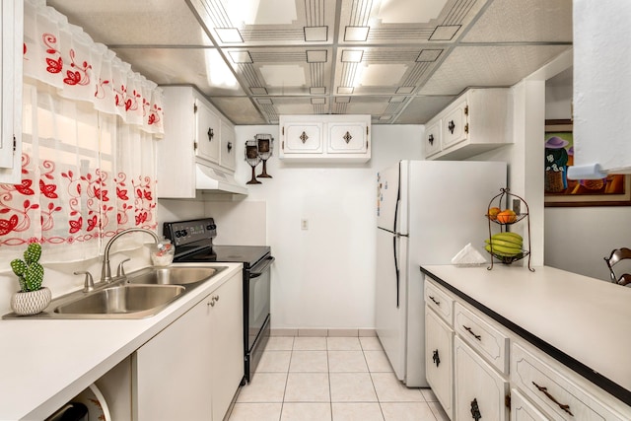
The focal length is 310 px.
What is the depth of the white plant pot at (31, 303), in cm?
115.2
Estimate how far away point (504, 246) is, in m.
1.998
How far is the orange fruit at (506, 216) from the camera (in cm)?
199.0
